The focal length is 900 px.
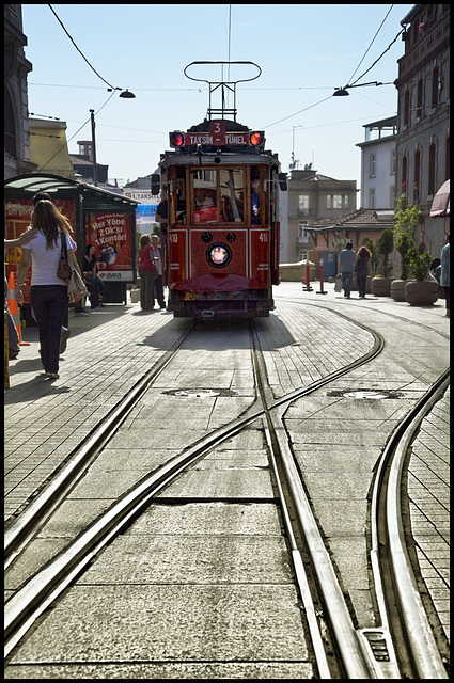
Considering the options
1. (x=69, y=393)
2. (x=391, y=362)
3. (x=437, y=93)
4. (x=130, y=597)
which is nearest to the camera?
(x=130, y=597)

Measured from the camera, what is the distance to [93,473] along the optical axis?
5926mm

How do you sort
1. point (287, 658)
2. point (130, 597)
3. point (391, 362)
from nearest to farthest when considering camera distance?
point (287, 658)
point (130, 597)
point (391, 362)

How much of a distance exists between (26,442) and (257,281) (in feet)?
32.6

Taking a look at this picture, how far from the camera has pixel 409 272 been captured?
2548 centimetres

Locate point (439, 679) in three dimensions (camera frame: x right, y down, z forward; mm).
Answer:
(696, 1107, 2934)

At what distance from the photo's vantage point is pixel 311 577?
13.1 feet

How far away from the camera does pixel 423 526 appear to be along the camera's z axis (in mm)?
4730

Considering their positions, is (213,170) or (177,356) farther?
(213,170)

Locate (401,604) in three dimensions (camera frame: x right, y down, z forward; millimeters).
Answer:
(707, 1070, 3639)

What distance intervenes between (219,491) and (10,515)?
1.27m

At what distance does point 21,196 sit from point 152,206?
33698mm

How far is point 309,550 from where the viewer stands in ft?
14.2

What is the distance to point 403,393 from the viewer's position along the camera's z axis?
9273 millimetres

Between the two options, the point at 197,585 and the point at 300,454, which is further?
the point at 300,454

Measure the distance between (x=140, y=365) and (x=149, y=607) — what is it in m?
8.00

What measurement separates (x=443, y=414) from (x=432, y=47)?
3206 centimetres

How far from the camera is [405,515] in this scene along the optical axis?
16.2 ft

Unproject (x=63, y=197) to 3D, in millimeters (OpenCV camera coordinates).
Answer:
(-3285, -2888, 18000)

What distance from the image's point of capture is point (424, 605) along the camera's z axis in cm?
365

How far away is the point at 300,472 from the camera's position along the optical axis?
5930 mm

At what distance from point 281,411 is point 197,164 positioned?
29.1 ft

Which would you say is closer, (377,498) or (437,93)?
(377,498)
